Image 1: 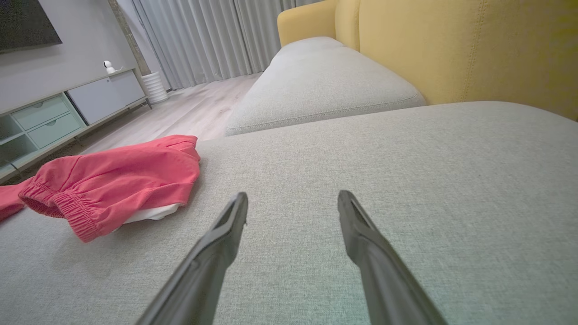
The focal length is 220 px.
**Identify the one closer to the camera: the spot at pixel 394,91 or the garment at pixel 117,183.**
garment at pixel 117,183

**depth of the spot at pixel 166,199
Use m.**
0.234

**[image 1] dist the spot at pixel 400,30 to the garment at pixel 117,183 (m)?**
0.877

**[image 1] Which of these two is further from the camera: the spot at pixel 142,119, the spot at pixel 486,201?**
spot at pixel 142,119

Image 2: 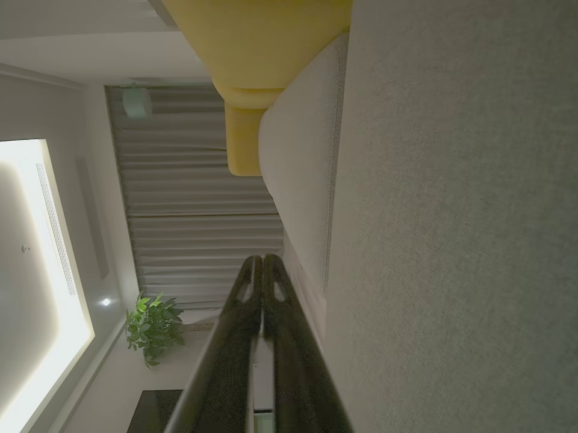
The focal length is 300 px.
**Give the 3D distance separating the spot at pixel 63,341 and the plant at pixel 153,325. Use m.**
0.974

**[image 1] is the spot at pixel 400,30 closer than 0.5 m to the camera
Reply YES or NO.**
NO.

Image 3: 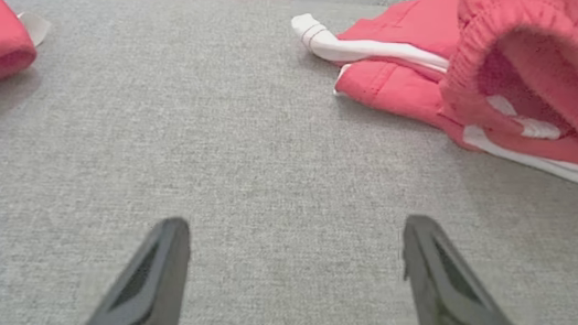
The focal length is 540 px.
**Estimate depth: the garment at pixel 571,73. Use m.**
0.190

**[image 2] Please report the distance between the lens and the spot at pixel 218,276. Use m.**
4.102

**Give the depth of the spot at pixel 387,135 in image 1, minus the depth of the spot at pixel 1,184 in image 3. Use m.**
0.105

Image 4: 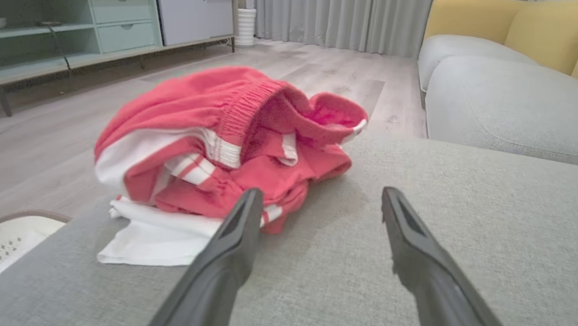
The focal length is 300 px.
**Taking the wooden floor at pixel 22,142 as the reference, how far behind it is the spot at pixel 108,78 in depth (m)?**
0.811

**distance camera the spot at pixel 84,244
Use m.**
0.246

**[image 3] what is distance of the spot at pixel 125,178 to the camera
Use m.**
0.207

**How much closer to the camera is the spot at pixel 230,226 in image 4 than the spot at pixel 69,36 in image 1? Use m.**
2.024

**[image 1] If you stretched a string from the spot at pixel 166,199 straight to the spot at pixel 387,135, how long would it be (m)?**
0.287

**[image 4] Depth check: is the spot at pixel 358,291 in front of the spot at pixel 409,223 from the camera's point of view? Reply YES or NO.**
NO.

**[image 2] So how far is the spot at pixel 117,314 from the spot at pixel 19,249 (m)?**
1.772

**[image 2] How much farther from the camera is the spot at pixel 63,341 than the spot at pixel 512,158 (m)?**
2.787

